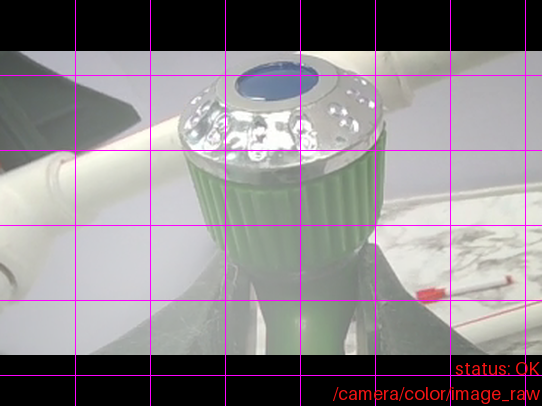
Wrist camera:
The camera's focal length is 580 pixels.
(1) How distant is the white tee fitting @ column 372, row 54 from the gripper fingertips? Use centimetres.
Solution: 8.4cm
